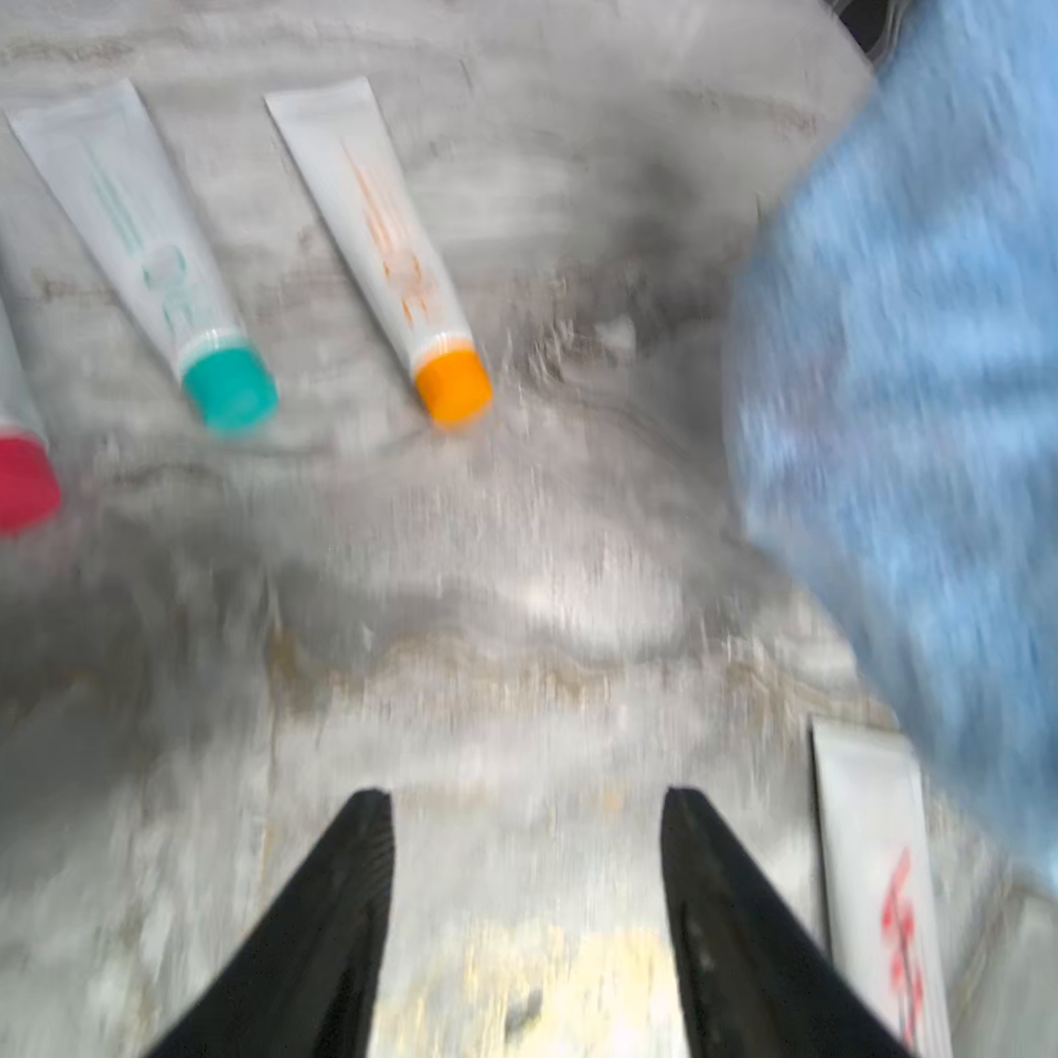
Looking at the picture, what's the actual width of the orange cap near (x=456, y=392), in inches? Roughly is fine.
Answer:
1 in
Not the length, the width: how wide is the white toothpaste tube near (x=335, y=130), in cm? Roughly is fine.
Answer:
3 cm
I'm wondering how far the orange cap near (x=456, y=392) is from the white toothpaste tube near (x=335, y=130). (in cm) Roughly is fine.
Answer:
15 cm
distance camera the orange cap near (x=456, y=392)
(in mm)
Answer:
234 mm
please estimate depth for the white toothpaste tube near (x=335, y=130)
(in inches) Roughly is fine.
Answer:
11 in
